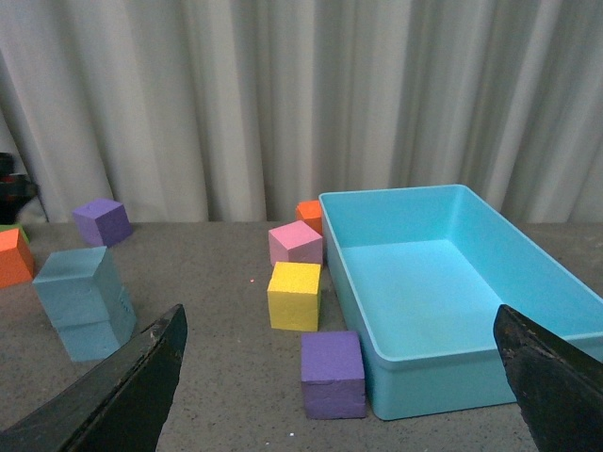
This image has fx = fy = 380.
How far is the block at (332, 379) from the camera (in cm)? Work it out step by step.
Real size: about 8.2 cm
Opposite edges: (330, 331), (335, 418)
Apparent size = sqrt((335 - 330)^2 + (418 - 331)^2) = 87 px
Distance = focal length * real size / apparent size = 380 * 8.2 / 87 = 35.8 cm
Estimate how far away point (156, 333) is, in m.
0.084
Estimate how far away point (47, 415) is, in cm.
6.2
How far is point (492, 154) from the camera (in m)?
0.664
